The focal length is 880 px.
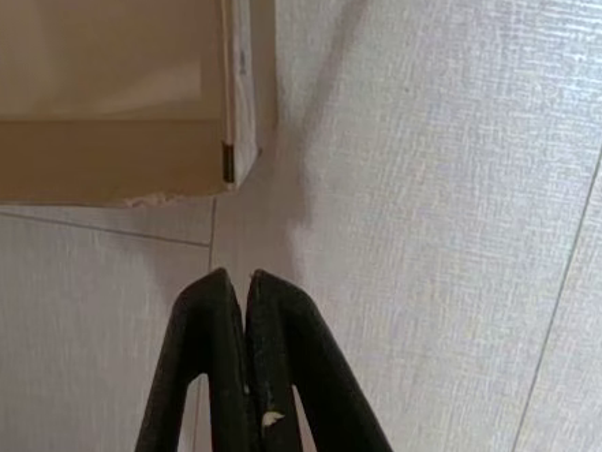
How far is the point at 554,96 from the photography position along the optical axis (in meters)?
0.478

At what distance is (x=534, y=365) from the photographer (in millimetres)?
529

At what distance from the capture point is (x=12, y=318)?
0.577 m

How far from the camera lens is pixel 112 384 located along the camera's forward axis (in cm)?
58.7

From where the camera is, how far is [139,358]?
1.879ft

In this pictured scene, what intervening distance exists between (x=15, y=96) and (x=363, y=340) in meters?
0.251

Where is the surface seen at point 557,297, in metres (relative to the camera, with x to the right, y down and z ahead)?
(0.141, 0.041, 0.514)

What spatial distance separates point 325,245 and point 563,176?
0.131 metres

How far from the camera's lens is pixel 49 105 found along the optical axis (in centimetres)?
50.1

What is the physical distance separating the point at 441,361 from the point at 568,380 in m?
0.072

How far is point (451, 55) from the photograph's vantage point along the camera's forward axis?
476mm

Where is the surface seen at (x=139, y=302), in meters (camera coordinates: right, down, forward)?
(-0.105, 0.049, 0.557)

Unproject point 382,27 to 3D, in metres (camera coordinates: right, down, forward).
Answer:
(0.039, -0.100, 0.474)

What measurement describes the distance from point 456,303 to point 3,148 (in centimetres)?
27.1

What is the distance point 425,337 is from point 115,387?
0.212 metres

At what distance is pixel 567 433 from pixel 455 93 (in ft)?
0.710

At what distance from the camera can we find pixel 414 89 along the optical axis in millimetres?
484

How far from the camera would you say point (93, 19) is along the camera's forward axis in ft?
1.605
